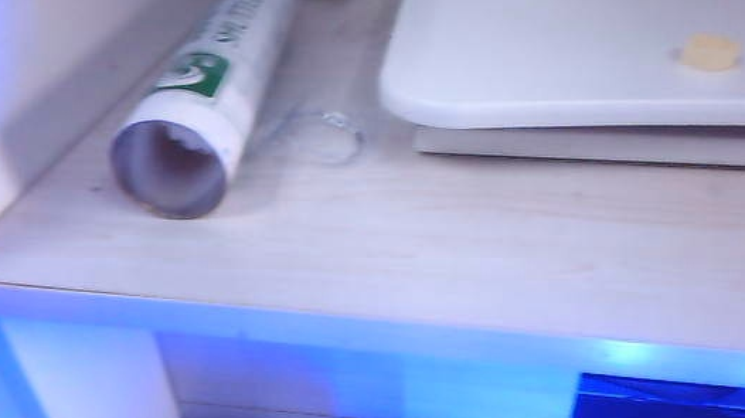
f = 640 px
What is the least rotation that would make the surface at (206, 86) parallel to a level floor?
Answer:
24 deg.
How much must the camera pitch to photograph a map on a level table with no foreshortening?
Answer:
56 deg.
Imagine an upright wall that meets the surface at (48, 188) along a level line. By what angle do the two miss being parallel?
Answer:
90 deg.
